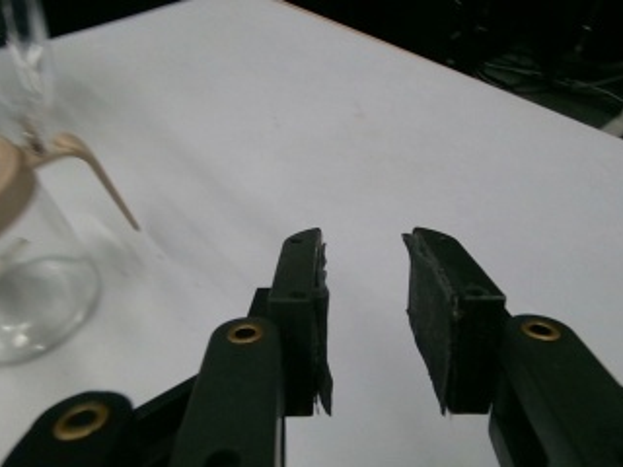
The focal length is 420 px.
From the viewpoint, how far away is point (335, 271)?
0.838 ft

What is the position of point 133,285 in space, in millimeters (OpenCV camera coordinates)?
(-105, 31, 256)

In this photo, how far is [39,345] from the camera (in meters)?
0.227

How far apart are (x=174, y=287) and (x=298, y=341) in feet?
0.640

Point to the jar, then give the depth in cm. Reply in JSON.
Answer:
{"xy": [4, 283], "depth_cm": 19.6}

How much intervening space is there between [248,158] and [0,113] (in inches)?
9.61

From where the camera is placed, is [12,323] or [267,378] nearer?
[267,378]

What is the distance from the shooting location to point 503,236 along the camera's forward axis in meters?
0.268

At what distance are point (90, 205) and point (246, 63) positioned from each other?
22.7 cm

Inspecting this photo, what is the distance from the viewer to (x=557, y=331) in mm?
65

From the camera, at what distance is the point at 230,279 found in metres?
0.255

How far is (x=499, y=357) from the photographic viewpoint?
6.9 cm

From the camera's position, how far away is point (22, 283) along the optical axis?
20.4 cm

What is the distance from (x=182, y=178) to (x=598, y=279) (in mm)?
287

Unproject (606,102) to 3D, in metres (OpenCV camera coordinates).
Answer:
(1.120, -0.500, 1.545)

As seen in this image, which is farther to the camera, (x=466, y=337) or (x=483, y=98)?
(x=483, y=98)

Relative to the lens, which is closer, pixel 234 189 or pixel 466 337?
pixel 466 337

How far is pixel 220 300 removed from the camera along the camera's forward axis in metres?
0.245
